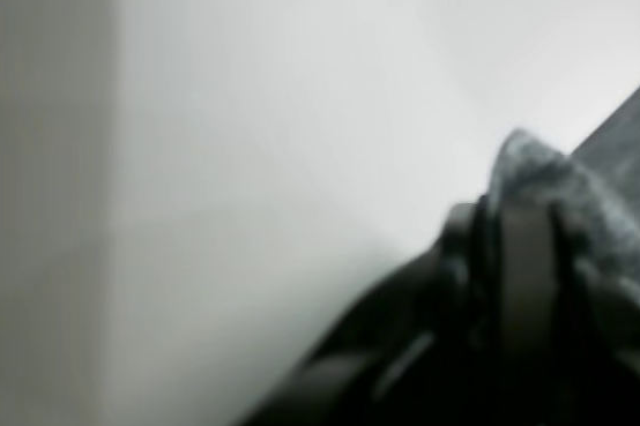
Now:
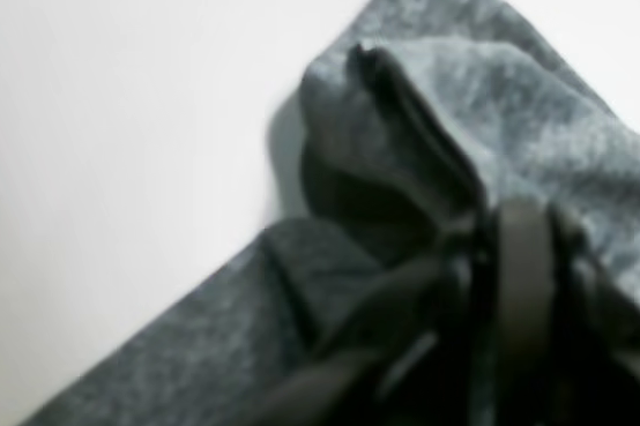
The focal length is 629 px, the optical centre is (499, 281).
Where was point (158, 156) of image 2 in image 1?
out of view
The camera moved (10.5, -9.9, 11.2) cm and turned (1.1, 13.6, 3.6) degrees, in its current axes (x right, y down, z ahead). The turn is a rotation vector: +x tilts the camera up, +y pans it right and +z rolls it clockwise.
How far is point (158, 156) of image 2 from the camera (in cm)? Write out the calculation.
In image 1: out of view, so can't triangulate
Depth by eye ≈ 15.0 cm
